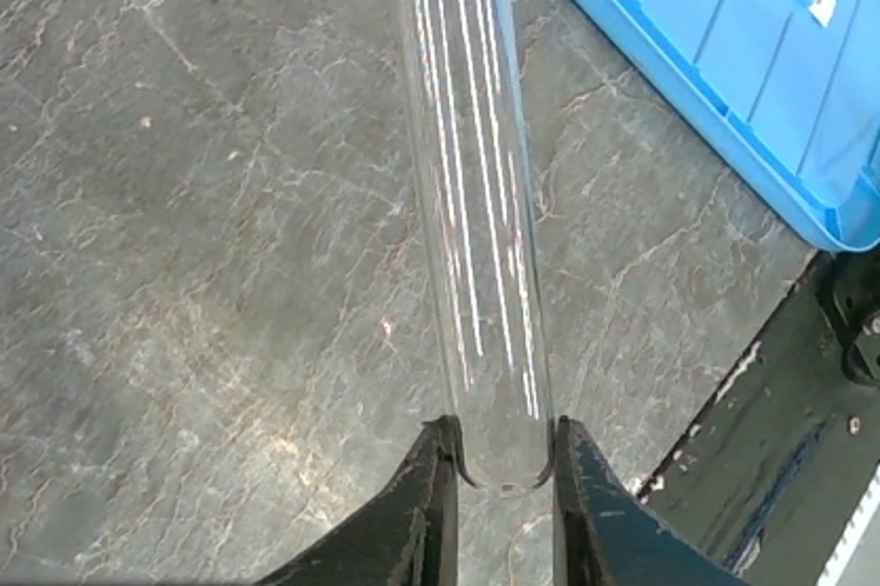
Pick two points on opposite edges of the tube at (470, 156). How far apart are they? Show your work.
Real span ≈ 1.7 cm
Edge pixels: (415, 163), (524, 150)
Span in the image = √((524 − 415)² + (163 − 150)²) = 110 px
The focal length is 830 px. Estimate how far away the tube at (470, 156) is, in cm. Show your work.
Depth = focal length × real span ÷ span in the image = 830 × 1.7 ÷ 110 = 12.8 cm
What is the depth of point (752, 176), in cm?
39.1
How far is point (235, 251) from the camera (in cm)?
25.1
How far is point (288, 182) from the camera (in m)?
0.263
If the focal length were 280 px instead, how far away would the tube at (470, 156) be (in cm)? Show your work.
Depth = focal length × real span ÷ span in the image = 280 × 1.7 ÷ 110 = 4.3 cm
